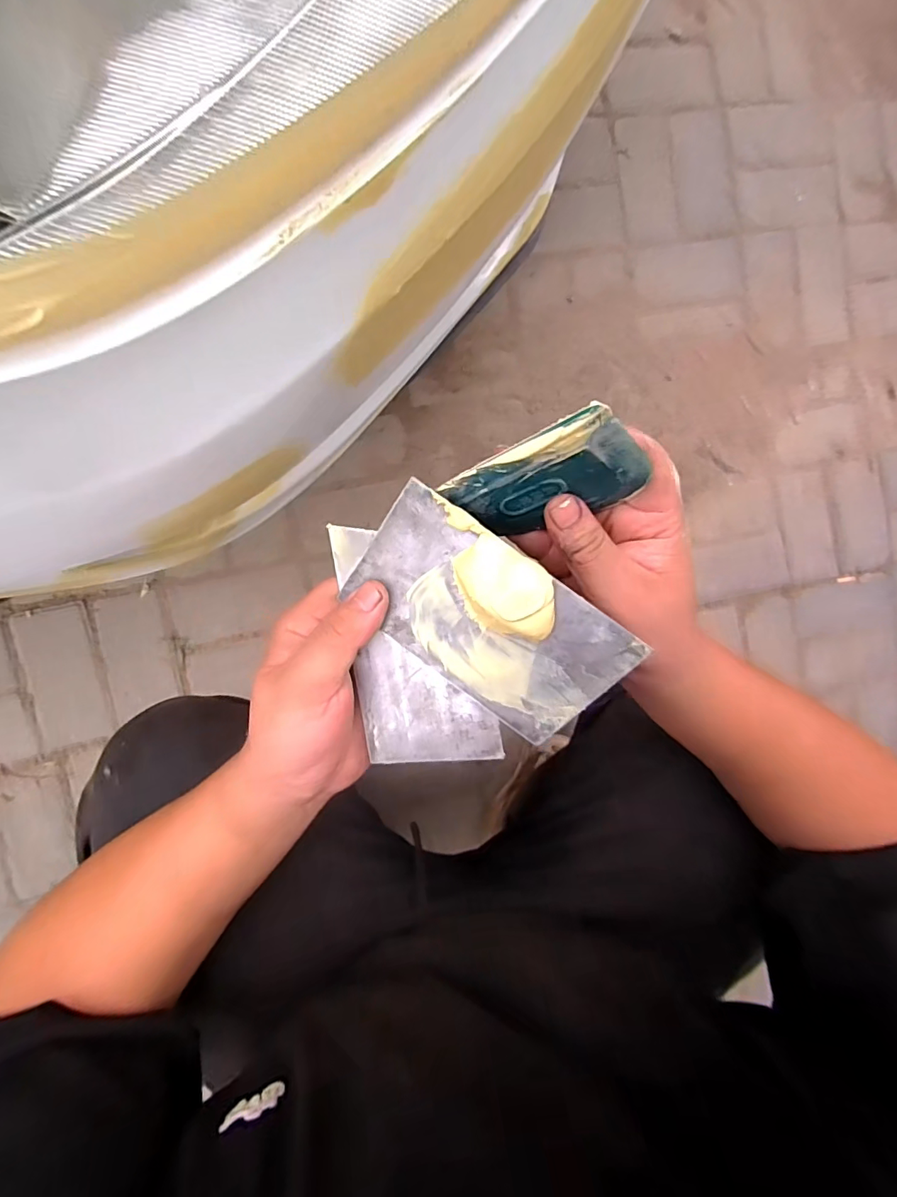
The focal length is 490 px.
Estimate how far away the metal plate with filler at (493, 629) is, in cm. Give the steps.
Edges: (371, 536), (595, 702)
Physical size ≈ 13.6 cm
Size in the image = sqrt((595 - 371)^2 + (702 - 536)^2) = 279 px
Depth = focal length * physical size / size in the image = 490 * 13.6 / 279 = 23.9 cm
